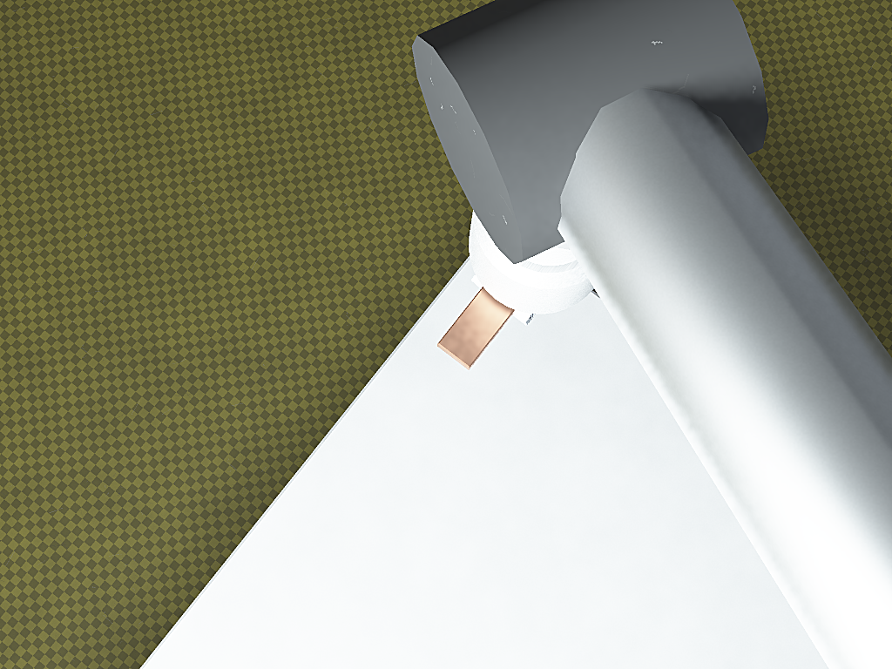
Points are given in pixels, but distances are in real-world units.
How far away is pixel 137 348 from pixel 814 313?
1.528 metres

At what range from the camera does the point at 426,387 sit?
3.394ft

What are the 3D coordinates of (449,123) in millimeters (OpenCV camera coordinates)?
(1, -61, 454)

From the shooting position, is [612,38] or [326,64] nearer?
[612,38]

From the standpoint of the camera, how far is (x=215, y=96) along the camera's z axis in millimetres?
1918

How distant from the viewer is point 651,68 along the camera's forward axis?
420 mm

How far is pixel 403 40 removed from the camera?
193.8 centimetres

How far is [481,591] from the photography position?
39.57 inches

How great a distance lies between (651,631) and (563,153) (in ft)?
2.088

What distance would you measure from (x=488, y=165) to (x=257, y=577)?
2.053ft

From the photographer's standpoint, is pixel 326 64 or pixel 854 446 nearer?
pixel 854 446

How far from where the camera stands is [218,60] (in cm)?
192.8

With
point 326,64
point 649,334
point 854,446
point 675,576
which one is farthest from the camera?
point 326,64

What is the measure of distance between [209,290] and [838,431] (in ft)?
5.056

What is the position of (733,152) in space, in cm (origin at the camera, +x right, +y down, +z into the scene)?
(7.7, -4.9, 41.8)

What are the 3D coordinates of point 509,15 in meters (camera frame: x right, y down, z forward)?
(0.017, -0.088, 0.429)

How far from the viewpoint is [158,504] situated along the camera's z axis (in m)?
1.804

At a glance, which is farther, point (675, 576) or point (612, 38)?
point (675, 576)

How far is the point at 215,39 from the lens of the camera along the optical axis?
1.934m

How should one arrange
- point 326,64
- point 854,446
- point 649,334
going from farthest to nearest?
point 326,64 > point 649,334 > point 854,446

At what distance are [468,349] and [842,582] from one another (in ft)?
0.903

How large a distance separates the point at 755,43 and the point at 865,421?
1645 millimetres

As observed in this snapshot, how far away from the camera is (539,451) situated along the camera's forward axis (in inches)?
40.39
